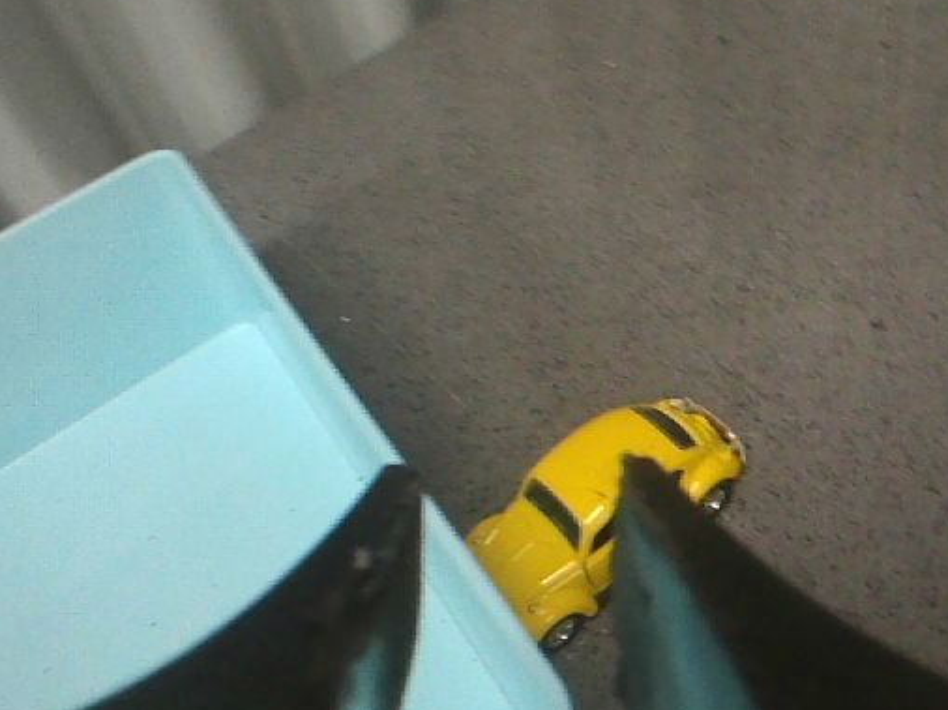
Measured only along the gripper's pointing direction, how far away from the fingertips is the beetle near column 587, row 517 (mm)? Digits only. 156
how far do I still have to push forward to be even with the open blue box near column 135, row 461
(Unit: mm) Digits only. 259
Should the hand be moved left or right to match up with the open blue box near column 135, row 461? left
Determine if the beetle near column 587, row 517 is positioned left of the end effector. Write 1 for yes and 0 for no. 0
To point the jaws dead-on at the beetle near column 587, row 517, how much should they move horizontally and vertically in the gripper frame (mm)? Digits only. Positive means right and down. 28, 95
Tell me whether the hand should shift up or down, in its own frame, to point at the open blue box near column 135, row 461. down
